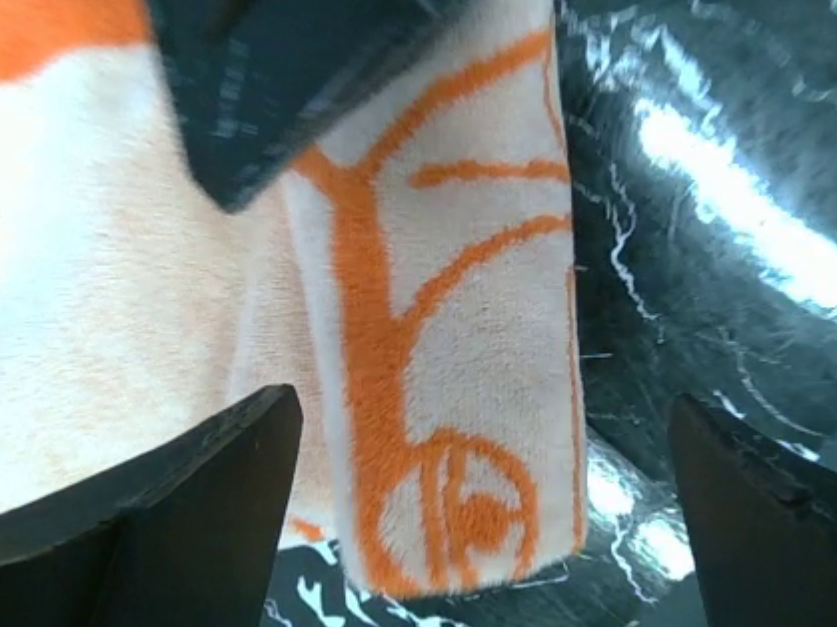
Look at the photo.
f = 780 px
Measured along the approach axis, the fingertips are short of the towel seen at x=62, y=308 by 5.1 centimeters.
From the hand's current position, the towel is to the left.
